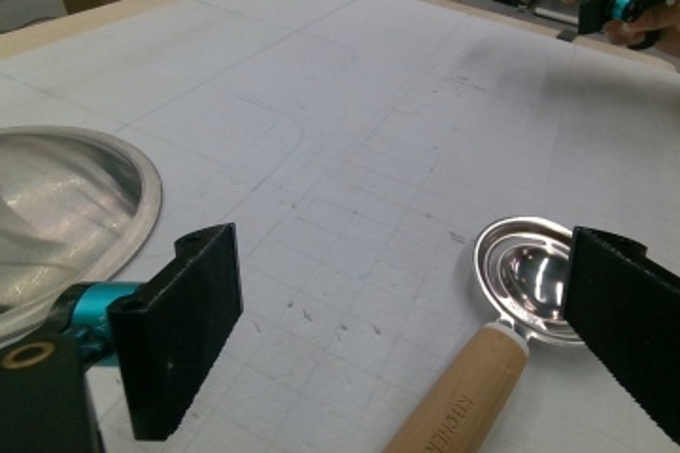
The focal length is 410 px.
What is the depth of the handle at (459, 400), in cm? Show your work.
True size ≈ 2.3 cm
Edge pixels: (437, 383), (491, 426)
Size in the image = √((491 − 437)² + (426 − 383)²) = 69 px
Distance from the camera = focal length × true size ÷ size in the image = 410 × 2.3 ÷ 69 = 13.7 cm
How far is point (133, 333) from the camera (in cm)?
6.4
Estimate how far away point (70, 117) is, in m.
0.25
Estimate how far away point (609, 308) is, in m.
0.09
